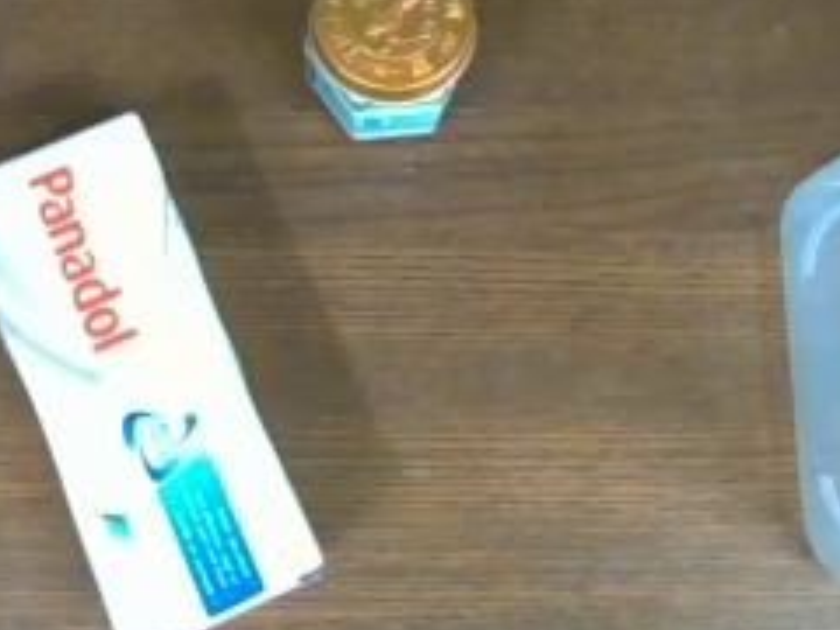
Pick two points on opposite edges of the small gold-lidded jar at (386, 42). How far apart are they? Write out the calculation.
Real size ≈ 4.0 cm
Edges: (306, 42), (474, 42)
Size in the image = 474 - 306 = 168 px
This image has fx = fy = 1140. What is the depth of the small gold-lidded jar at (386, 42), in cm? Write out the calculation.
Distance from the camera = focal length * real size / size in the image = 1140 * 4.0 / 168 = 27.1 cm
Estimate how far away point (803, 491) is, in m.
0.308
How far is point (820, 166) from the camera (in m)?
0.329
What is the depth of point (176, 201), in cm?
30.8
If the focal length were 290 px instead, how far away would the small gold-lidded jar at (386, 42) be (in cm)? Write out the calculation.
Distance from the camera = focal length * real size / size in the image = 290 * 4.0 / 168 = 6.9 cm
